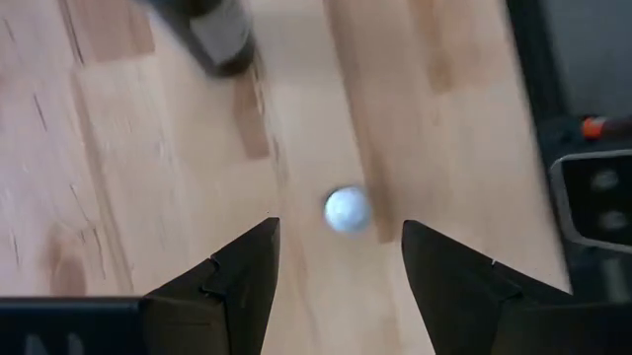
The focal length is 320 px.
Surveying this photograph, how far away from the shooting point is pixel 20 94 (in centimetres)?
15.3

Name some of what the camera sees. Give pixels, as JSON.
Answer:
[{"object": "small food coloring bottle", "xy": [347, 209]}]

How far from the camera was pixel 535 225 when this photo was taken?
16.5 cm

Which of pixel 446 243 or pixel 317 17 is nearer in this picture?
pixel 446 243

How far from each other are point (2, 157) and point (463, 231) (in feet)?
0.753

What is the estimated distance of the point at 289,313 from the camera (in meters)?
0.158

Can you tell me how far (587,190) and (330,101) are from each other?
12.6cm

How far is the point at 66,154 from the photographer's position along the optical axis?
154 mm

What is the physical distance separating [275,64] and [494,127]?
0.385 ft

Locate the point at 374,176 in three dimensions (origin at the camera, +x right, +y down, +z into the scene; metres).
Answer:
(0.028, -0.002, 0.162)

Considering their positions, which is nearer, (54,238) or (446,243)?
(446,243)

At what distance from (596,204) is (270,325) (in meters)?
0.161

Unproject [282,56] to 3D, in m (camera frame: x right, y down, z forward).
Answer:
(-0.018, -0.062, 0.161)

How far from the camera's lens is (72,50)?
155 millimetres

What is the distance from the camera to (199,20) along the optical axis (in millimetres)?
103

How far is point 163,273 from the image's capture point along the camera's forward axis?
0.509 ft

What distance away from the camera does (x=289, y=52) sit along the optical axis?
0.527 ft
